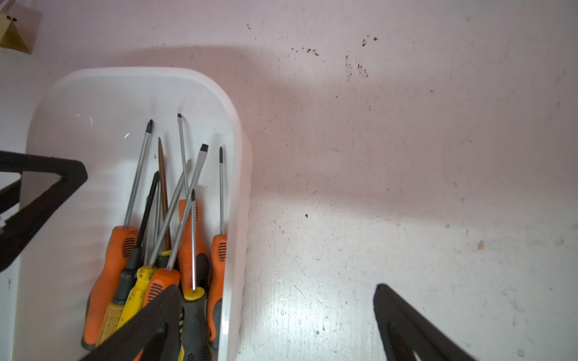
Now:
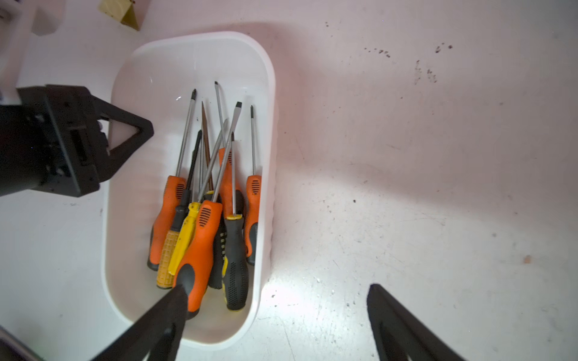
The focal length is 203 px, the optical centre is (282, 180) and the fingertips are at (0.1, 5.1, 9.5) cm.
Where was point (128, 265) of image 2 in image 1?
[53, 347]
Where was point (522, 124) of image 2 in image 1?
[454, 109]
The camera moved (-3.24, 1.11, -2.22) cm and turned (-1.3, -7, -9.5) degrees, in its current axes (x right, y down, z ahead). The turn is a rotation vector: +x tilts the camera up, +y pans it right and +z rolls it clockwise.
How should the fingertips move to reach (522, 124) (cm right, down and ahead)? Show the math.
Match in image 1: (454, 109)
Lens distortion: small
With the camera's turn undone = (454, 109) rotated by (1.3, 7, 9.5) degrees = (515, 130)
Parallax in x = 515 - 522 = -7 px, too small to triangulate
Depth by eye ≈ 16.7 cm
Right of the camera ≈ 19.9 cm
Down from the camera ≈ -4.3 cm
Offset = (right, down, depth) - fingertips = (19.9, -4.3, 16.7) - (0.1, 5.1, 9.5) = (19.8, -9.4, 7.2) cm
Between the fingers? no
